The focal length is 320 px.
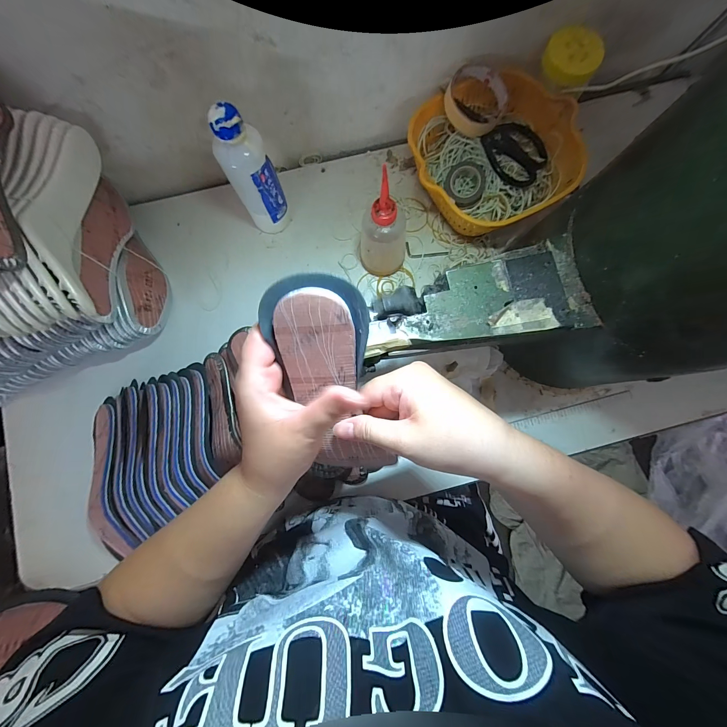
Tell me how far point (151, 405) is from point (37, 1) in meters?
0.385

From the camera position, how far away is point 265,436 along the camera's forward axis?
217 mm

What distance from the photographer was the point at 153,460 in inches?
15.38

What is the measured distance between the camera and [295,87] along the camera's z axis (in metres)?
0.387

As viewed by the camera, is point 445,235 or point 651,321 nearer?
point 651,321

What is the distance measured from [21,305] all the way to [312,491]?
0.353 meters

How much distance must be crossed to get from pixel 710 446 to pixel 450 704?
4.714ft

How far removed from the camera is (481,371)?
1.470 ft

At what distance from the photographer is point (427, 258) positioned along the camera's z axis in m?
0.473

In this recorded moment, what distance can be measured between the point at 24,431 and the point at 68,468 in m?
0.085

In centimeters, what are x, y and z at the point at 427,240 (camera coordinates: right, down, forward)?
(9.7, -18.6, 47.6)

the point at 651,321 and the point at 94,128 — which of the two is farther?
the point at 94,128

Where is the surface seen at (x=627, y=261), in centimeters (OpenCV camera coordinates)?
(19.7, -7.6, 23.5)

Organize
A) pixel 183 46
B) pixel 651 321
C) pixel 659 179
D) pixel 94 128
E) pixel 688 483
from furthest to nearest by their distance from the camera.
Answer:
pixel 688 483
pixel 94 128
pixel 183 46
pixel 651 321
pixel 659 179

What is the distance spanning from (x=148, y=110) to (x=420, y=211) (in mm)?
361

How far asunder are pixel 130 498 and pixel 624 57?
2.879ft

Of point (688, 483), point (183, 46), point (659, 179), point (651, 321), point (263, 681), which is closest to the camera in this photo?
point (263, 681)

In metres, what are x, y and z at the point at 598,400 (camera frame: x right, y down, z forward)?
(0.333, 0.052, 0.447)

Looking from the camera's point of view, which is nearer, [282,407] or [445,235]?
[282,407]

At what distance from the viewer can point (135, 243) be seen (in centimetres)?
43.6

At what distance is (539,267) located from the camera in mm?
282

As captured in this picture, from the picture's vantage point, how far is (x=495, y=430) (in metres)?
0.214

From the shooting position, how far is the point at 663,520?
0.252 metres
